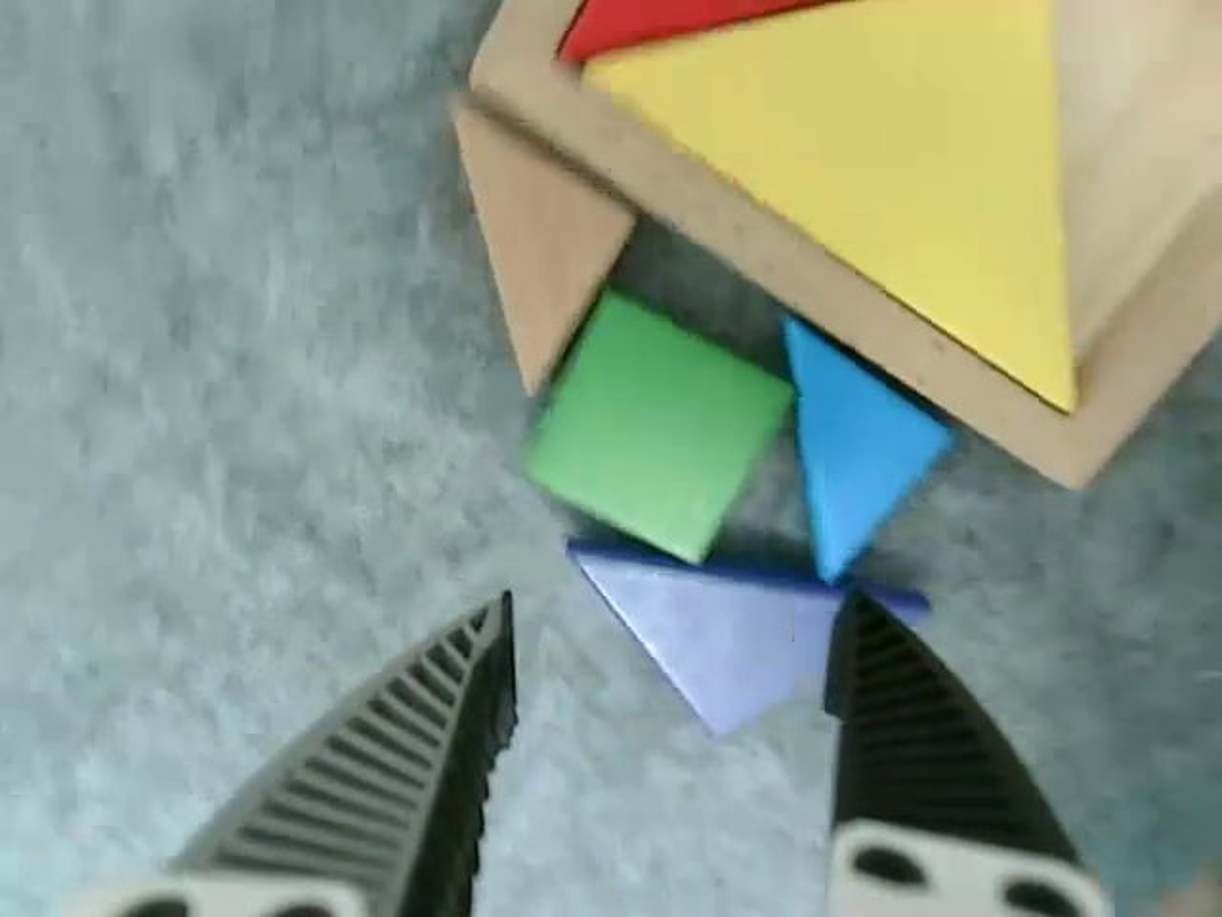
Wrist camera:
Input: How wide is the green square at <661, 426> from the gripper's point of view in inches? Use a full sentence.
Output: Edge to edge, the green square at <661, 426> spans 1.4 inches.
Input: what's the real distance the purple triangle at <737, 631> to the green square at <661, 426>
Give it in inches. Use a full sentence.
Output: The Euclidean distance from the purple triangle at <737, 631> to the green square at <661, 426> measures 1.7 inches.
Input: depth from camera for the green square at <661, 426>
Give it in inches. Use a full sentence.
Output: The photo places the green square at <661, 426> at a depth of 5.7 inches.
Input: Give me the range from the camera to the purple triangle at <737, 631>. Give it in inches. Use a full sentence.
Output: The purple triangle at <737, 631> sits 6.2 inches from the camera.
